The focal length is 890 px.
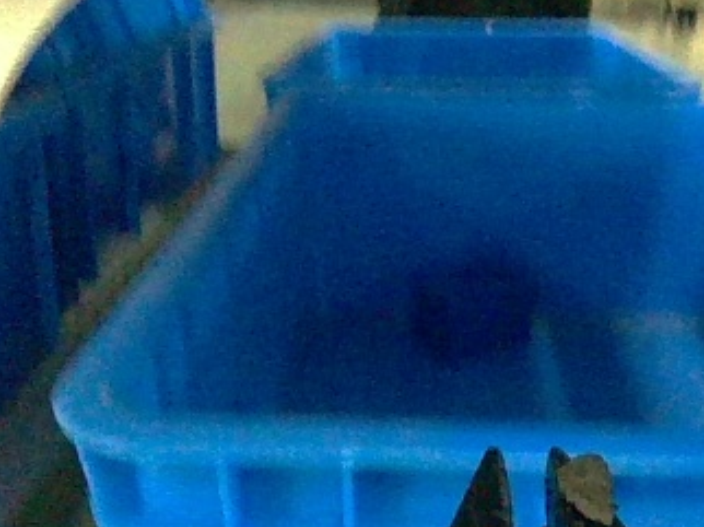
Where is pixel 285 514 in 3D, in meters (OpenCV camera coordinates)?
(-0.014, 0.056, 0.196)

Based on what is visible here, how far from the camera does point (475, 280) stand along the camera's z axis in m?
0.57

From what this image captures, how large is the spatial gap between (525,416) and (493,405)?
0.072 ft

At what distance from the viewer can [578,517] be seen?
0.08 metres

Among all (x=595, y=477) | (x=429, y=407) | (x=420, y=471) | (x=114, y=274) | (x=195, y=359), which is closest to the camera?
(x=595, y=477)

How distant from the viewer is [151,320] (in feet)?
0.82

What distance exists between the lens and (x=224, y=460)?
18.7 cm

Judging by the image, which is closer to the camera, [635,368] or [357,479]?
[357,479]

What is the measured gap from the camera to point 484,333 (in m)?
0.56

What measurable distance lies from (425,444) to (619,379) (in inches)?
15.26

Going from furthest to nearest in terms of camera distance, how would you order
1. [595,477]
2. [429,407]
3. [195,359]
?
1. [429,407]
2. [195,359]
3. [595,477]

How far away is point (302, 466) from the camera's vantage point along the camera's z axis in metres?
0.19

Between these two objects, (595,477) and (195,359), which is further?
(195,359)

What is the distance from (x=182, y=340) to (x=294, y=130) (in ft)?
0.94

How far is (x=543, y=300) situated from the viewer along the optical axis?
610 mm

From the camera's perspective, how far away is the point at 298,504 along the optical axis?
19.4 centimetres

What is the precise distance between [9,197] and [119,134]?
0.21m

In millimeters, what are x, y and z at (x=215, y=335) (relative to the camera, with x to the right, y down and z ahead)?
(-47, 25, 311)

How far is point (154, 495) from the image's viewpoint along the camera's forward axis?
0.20 m

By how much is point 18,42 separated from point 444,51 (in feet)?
1.85

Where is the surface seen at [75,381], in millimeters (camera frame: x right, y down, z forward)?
(-64, 28, 213)

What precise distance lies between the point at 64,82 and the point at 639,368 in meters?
0.42
